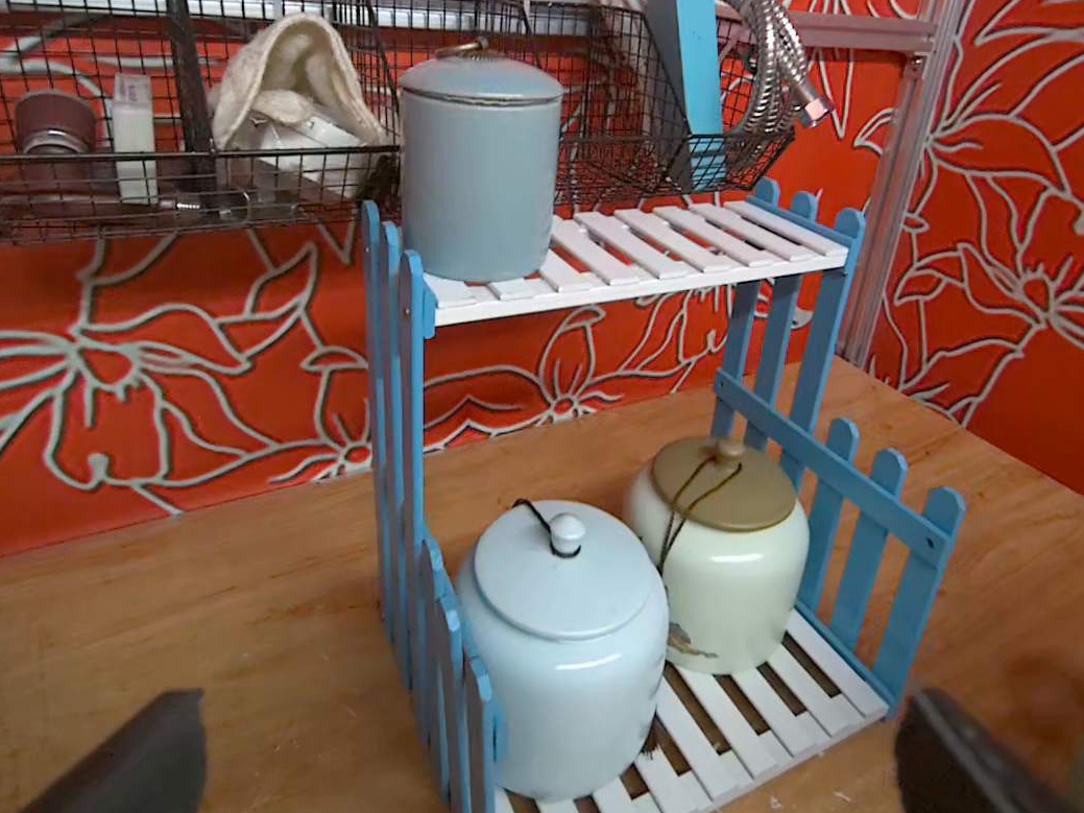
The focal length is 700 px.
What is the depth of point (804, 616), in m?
0.521
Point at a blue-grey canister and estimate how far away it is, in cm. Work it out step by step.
Position in the image: (479, 106)
Edges: (402, 169), (556, 169)
Span in the image = 556 - 402 = 154 px
True span ≈ 7.2 cm
Depth = focal length * true span / span in the image = 700 * 7.2 / 154 = 32.7 cm
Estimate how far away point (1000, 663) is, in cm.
51.4
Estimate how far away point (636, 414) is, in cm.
77.8
